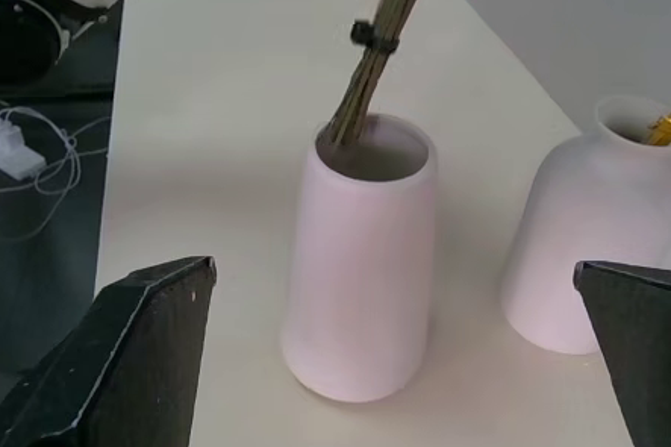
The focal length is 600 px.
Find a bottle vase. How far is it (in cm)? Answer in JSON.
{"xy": [589, 232], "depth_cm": 27.3}
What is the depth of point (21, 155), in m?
1.48
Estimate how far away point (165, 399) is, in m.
0.08
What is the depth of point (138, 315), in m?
0.07
